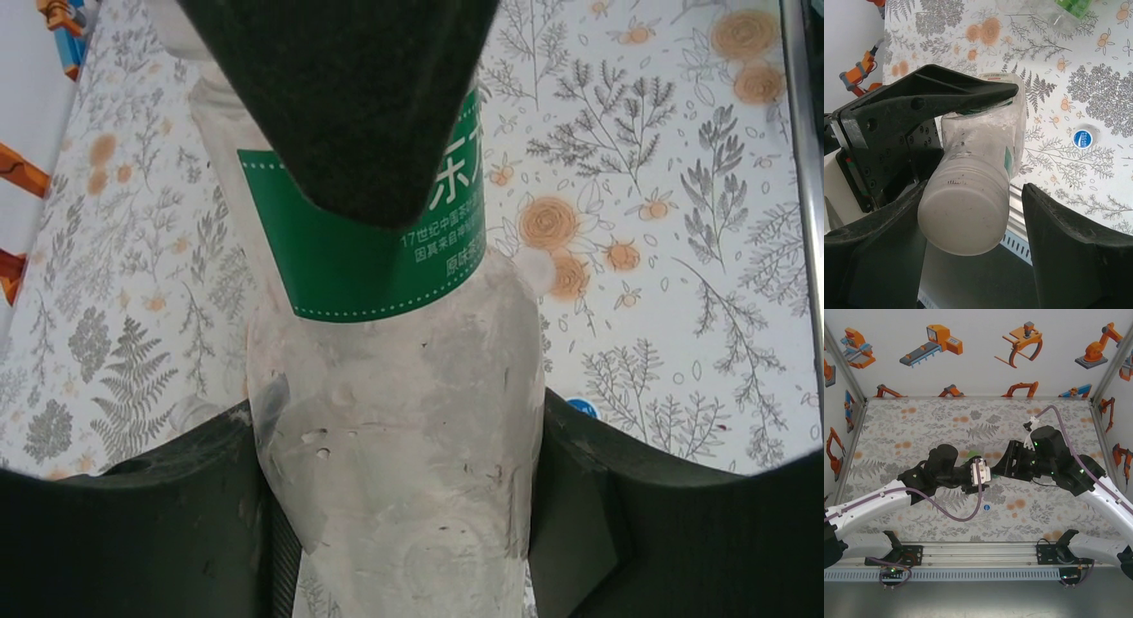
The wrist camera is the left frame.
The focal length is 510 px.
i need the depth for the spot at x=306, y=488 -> 3.5 in
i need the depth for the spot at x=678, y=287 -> 12.3 in
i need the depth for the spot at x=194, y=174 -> 19.4 in
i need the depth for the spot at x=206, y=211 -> 18.6 in
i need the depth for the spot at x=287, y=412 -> 3.3 in
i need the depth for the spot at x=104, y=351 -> 18.7 in
